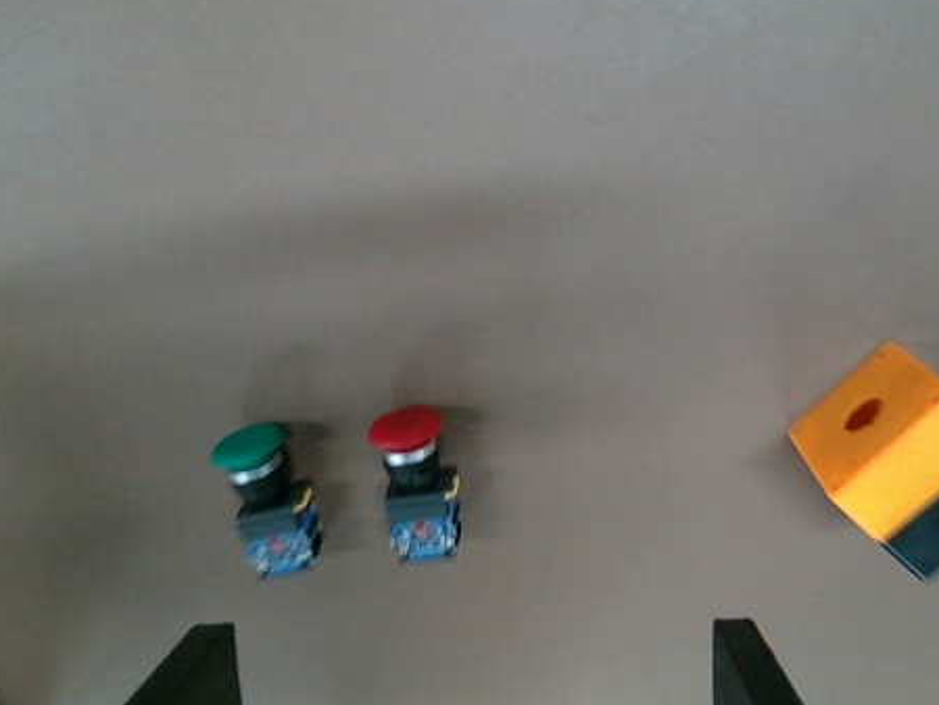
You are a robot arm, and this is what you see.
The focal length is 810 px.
(1) Would the orange square block at x=910, y=453 appear on the right or left if this photo were shown mirrored?
A. left
B. right
Solution: A
(2) Suppose a sheet of paper hides the photo's right half. Would most of the orange square block at x=910, y=453 be hidden?
A. no
B. yes
Solution: B
(3) Reading this photo right to left, which comes first, the green-capped button at x=259, y=487 or the red button at x=412, y=464?
A. the green-capped button
B. the red button
Solution: B
(4) If the red button at x=412, y=464 stays put and the green-capped button at x=259, y=487 is nudged sideways toward it, is the green-capped button at x=259, y=487 nudged left or right?
A. left
B. right
Solution: B
